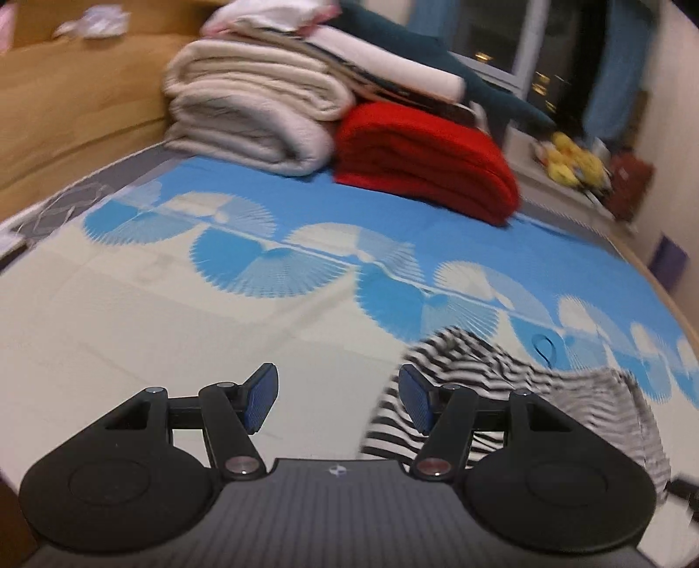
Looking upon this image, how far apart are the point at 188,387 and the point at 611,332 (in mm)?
865

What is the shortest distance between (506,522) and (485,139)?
1.038 meters

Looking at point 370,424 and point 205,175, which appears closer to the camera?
point 370,424

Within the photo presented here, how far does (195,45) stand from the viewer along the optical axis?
0.722 m

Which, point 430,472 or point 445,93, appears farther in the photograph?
point 445,93

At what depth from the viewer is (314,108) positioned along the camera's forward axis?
81.8cm

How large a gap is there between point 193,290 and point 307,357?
7.86 inches

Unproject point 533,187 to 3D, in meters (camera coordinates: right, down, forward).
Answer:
(0.883, -0.479, 1.253)

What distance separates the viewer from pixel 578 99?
1483mm

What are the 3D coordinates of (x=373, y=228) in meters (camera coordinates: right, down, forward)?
(0.072, -0.139, 0.710)

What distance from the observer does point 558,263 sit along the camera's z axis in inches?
31.97

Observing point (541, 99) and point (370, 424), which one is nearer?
point (370, 424)

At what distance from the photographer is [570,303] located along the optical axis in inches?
25.34

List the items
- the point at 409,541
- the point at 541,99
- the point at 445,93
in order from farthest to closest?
1. the point at 541,99
2. the point at 445,93
3. the point at 409,541

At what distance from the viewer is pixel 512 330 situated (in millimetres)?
523

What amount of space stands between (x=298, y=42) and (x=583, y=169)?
1.408m

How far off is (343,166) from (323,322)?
1.944ft

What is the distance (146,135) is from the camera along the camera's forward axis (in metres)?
0.841

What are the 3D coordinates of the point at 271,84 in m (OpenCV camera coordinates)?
(-0.201, -0.597, 0.785)

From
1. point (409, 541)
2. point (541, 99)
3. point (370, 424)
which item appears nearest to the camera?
point (409, 541)

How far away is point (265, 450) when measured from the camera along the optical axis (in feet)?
0.955

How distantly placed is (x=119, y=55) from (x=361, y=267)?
89.9cm

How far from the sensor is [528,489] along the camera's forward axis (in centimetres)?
4.7
